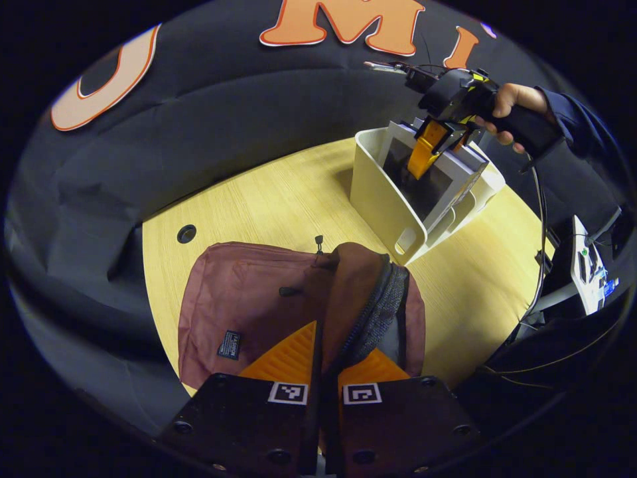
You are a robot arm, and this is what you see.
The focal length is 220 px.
- Who's closer to the camera, the maroon schoolbag at (241,313) or the table at (268,206)?
- The maroon schoolbag
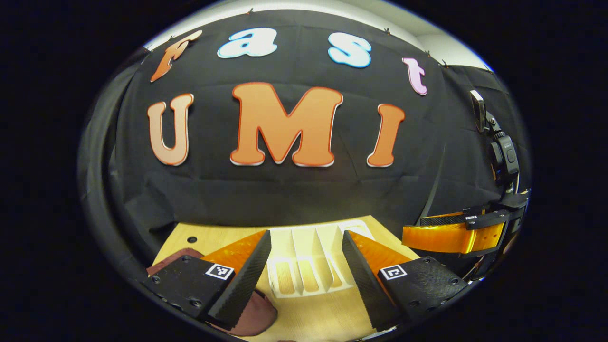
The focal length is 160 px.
- Who's closer to the camera, point (213,108) or point (238,213)?
- Point (213,108)
